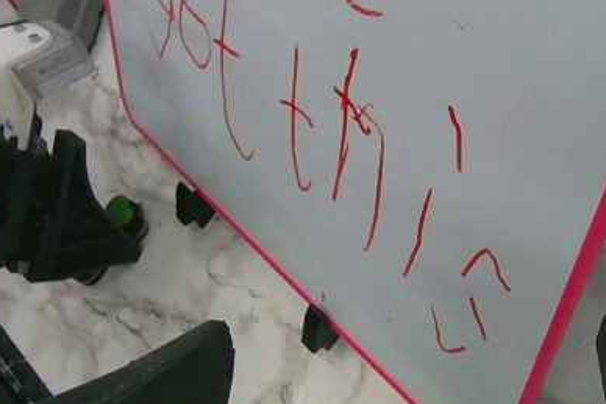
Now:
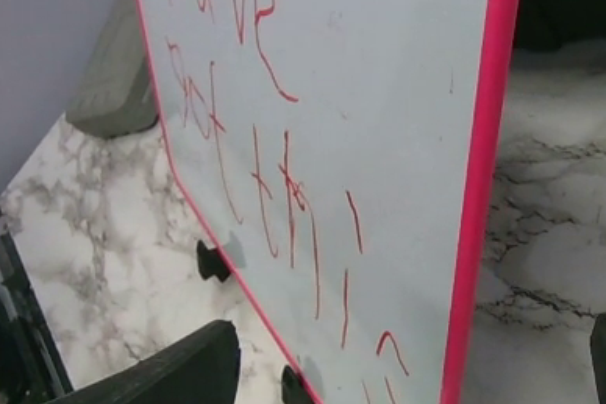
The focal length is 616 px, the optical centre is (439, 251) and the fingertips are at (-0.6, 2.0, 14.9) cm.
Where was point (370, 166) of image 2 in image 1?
[495, 78]
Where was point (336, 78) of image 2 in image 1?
out of view
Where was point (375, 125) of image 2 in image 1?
[512, 34]
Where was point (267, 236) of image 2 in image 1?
[296, 168]
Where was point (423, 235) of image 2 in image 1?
[565, 144]
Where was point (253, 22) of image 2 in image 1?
out of view
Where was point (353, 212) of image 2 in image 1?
[456, 129]
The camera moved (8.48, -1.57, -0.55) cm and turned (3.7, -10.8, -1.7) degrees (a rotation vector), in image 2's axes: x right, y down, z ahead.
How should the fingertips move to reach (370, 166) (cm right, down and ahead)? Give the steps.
Match in image 1: (495, 78)
Lens distortion: small
Corrected for the turn = (495, 78) rotated by (-3.7, 10.8, 1.7) degrees = (618, 118)
Shift in x = 618 − 370 = 248 px
Pixels from centre = 618 − 439 = 179 px
Depth = (focal length × move right − pixels from centre × move ahead) ÷ shift = (616 × 8.48 − 179 × (-0.55)) ÷ 248 = (5223.68 − (-98.45)) ÷ 248 = 5322.13 ÷ 248 = 21.5 cm
Right of the camera = (x − centre x) × depth ÷ focal length = (370 − 439) × 21.5 ÷ 616 = -2.4 cm
Down from the camera = (y − centre y) × depth ÷ focal length = (166 − 251) × 21.5 ÷ 616 = -3.0 cm
From the fingertips = (right, down, depth) − fingertips = (-2.4, -3.0, 21.5) − (-0.6, 2.0, 14.9) = (-1.8, -5.0, 6.6) cm
Between the fingers? no
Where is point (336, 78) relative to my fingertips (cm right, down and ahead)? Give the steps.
Match in image 1: out of view, so can't triangulate
Estimated depth ≈ 21.6 cm
Right of the camera = (x − centre x) × depth ÷ focal length = (336 − 439) × 21.6 ÷ 616 = -3.6 cm
Down from the camera = (y − centre y) × depth ÷ focal length = (78 − 251) × 21.6 ÷ 616 = -6.1 cm
From the fingertips = (right, down, depth) − fingertips = (-3.6, -6.1, 21.6) − (-0.6, 2.0, 14.9) = (-3.0, -8.1, 6.7) cm
Between the fingers? no
